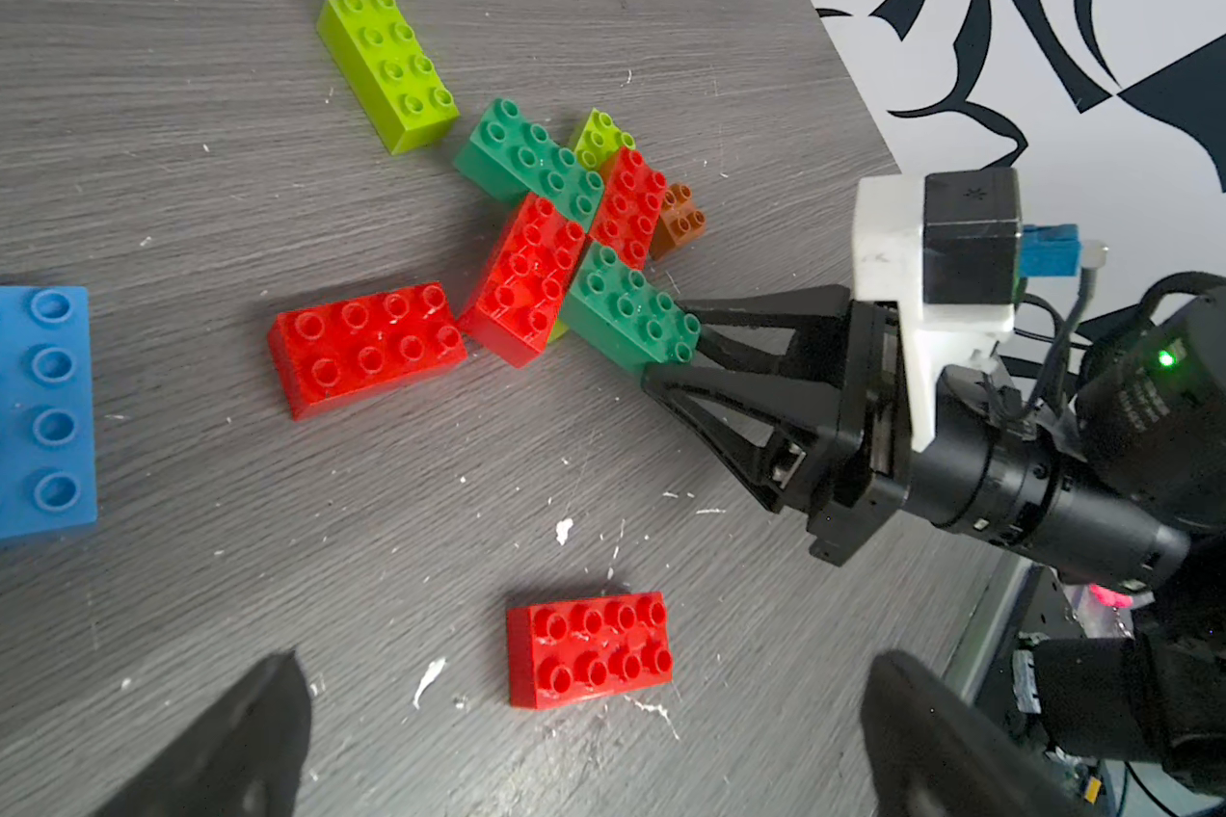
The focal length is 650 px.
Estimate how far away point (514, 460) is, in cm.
27.4
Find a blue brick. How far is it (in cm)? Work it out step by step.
Position in the image: (12, 413)
Edges: (13, 286), (13, 538)
Apparent size = 538 - 286 = 252 px
Real size ≈ 6.3 cm
Depth = focal length × real size / apparent size = 650 × 6.3 / 252 = 16.2 cm
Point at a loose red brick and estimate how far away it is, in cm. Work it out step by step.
Position in the image: (590, 649)
Edges: (508, 661), (668, 641)
Apparent size = √((668 - 508)² + (661 - 641)²) = 161 px
Real size ≈ 6.5 cm
Depth = focal length × real size / apparent size = 650 × 6.5 / 161 = 26.2 cm
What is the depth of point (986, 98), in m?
0.63
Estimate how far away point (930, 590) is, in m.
0.42
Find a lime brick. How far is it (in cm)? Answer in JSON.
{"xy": [389, 66], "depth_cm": 28.2}
